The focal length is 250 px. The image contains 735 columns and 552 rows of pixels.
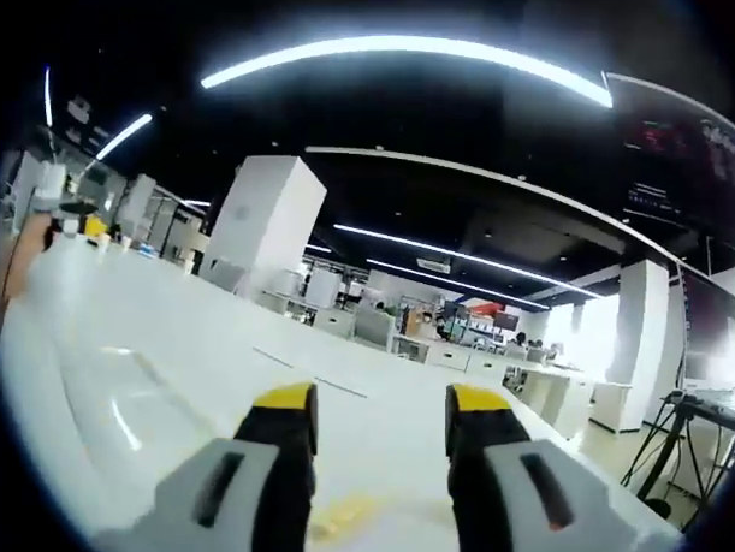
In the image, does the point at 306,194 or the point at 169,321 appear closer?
the point at 169,321

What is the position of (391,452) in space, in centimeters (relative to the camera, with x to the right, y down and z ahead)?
(2.8, 22.8, 26.9)

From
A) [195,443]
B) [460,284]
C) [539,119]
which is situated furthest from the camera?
[460,284]

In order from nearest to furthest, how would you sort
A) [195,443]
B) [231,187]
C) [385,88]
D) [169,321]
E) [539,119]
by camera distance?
[195,443] < [169,321] < [539,119] < [385,88] < [231,187]

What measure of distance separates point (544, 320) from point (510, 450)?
5509 millimetres

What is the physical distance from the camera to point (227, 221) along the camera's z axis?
10.343 ft

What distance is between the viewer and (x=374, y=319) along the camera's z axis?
7.431 ft

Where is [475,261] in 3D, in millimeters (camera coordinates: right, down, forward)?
(2099, -284, 4615)

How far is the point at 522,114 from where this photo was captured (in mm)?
1638

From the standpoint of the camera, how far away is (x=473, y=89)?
1628 millimetres

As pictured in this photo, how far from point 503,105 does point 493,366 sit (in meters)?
2.447

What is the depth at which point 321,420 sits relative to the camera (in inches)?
12.45

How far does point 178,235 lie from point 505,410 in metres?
6.677

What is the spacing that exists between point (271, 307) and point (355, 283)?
191.3 cm

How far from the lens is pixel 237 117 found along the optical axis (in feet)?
8.777

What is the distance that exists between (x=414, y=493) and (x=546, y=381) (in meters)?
3.207

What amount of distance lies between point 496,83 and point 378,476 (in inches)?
97.01

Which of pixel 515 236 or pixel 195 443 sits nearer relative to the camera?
pixel 195 443

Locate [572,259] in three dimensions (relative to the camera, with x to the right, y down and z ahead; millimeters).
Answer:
(3569, -305, 3380)

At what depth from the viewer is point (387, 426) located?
35.2 centimetres

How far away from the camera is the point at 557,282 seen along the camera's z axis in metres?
4.117

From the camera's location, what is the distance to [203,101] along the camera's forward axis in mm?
2341

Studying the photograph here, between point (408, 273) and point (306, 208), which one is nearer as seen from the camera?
point (306, 208)
